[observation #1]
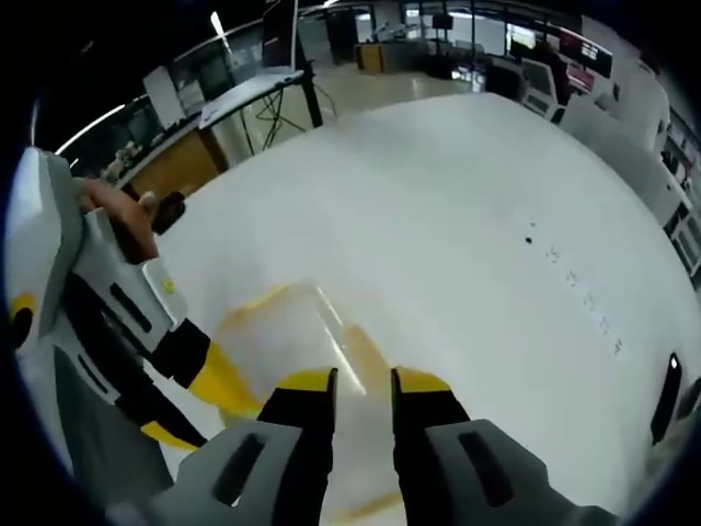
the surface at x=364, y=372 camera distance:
19.9 cm
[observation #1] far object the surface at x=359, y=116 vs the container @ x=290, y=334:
the surface at x=359, y=116
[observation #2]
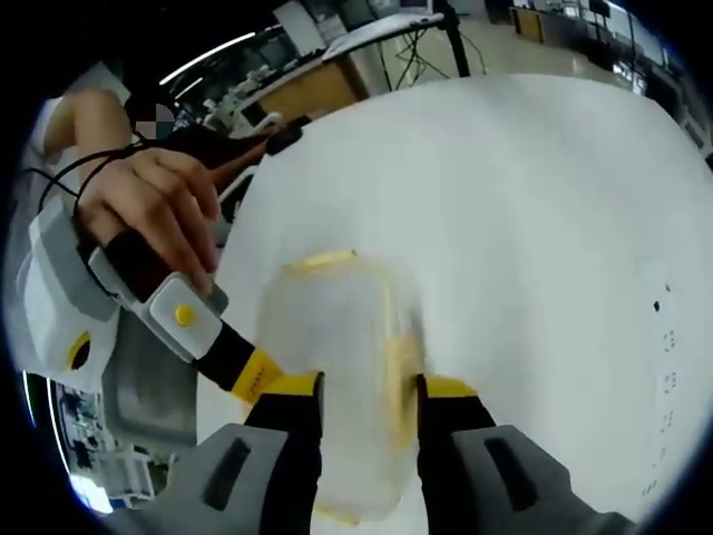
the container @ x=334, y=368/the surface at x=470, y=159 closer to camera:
the container @ x=334, y=368
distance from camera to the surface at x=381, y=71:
151.7 cm
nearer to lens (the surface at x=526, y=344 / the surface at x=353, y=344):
the surface at x=526, y=344
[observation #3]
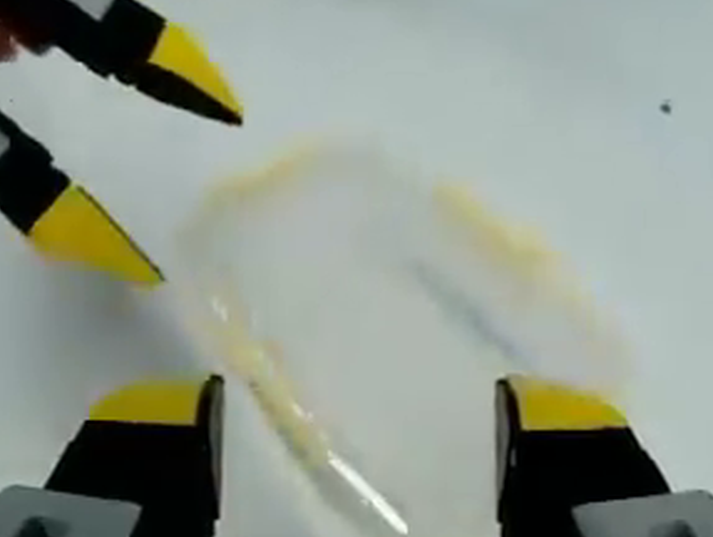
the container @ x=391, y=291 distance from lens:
27.8 cm
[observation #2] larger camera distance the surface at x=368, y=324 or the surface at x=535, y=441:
the surface at x=368, y=324
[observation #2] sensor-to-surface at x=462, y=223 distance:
21.3 cm
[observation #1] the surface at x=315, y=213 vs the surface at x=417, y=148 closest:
the surface at x=315, y=213
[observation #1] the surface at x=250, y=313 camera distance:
24.6 cm
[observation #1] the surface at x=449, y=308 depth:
22.0 cm
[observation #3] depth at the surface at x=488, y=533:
20.5 cm
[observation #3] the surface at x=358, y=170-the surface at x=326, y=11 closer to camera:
the surface at x=358, y=170
